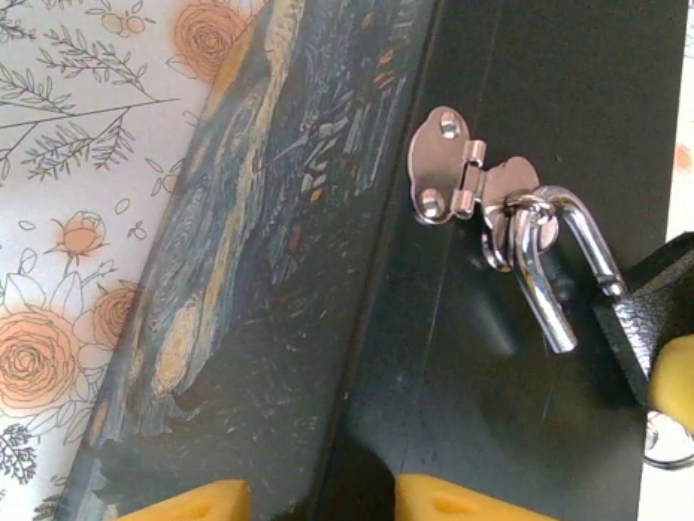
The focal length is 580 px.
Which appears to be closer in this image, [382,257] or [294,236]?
[382,257]

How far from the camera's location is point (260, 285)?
0.129m

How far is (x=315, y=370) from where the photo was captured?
96mm

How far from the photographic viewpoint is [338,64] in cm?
14.0

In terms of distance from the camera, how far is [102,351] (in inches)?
9.27

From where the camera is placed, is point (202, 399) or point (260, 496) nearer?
point (260, 496)

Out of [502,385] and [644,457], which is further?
[644,457]

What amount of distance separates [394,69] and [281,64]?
0.075 metres

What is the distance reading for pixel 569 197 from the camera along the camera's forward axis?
4.60 inches

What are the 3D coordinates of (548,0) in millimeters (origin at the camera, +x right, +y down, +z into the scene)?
(45, -58, 135)

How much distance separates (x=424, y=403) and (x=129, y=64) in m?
0.230

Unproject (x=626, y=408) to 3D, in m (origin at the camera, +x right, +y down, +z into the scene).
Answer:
(0.062, 0.033, 0.132)

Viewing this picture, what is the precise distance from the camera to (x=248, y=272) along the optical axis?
138 millimetres

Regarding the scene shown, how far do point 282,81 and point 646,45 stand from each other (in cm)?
9.8

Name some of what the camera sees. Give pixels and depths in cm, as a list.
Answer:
- box (320, 230): 11.5 cm
- padlock (655, 320): 12.4 cm

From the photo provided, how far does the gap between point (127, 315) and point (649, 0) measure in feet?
0.688

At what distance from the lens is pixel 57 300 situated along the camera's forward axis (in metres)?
0.230

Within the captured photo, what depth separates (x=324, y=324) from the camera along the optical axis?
10.0cm
